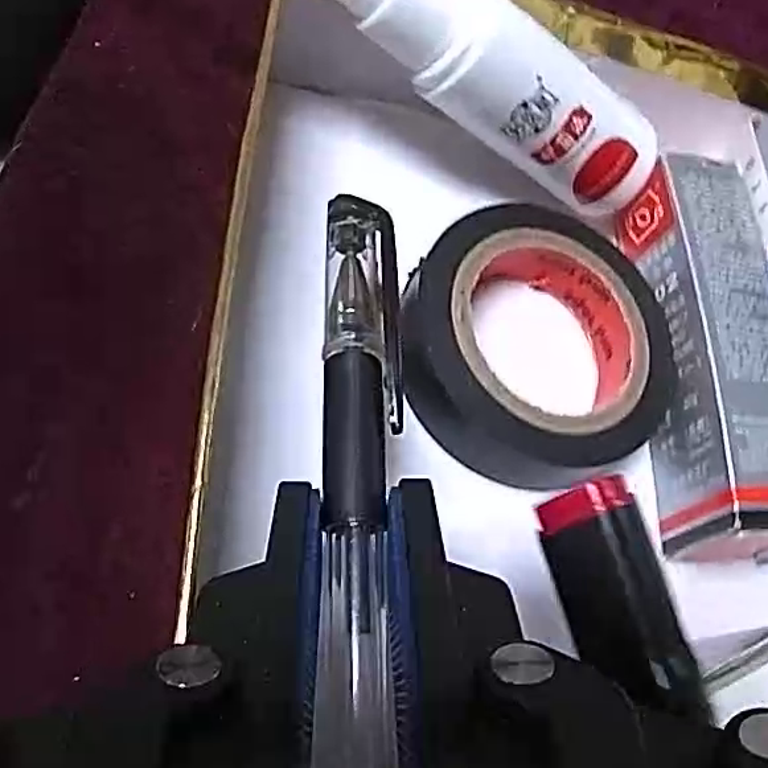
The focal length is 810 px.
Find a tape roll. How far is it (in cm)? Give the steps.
Position in the image: (525, 446)
Opposite edges: (447, 230), (613, 463)
Size in pixels = √((613 − 447)² + (463 − 230)²) = 286 px
Actual size ≈ 5.8 cm
Distance = focal length × actual size ÷ size in pixels = 810 × 5.8 ÷ 286 = 16.4 cm
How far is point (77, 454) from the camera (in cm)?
14.7
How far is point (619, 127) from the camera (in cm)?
17.4
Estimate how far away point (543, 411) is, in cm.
15.4
